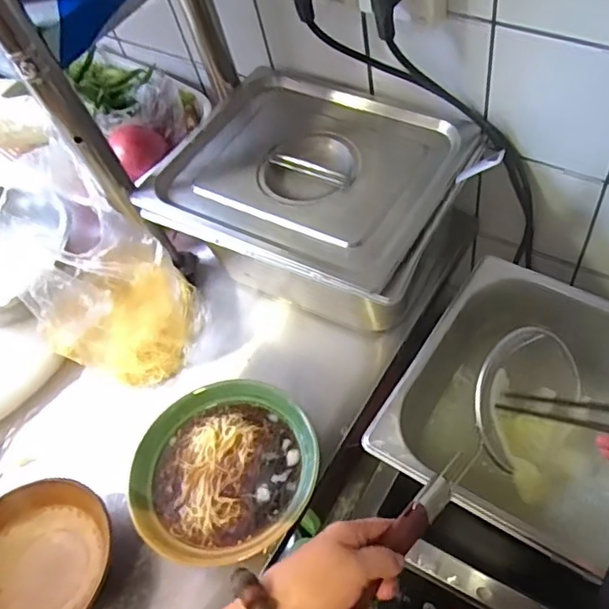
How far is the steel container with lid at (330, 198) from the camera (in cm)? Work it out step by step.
Edges: (170, 153), (434, 264)
Physical span ≈ 34.1 cm
Span in pixels = √((434 - 170)² + (264 - 153)²) = 286 px
Focal length ≈ 570 px
Depth = focal length × physical span / span in pixels = 570 × 34.1 / 286 = 68.0 cm
